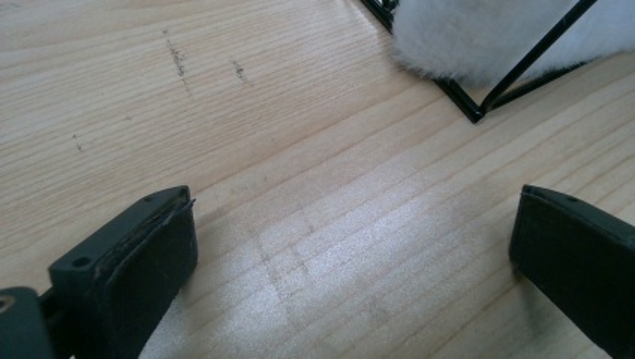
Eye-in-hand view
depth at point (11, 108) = 124 mm
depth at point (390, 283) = 95 mm
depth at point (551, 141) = 115 mm
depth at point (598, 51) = 127 mm
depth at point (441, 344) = 88 mm
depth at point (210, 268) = 98 mm
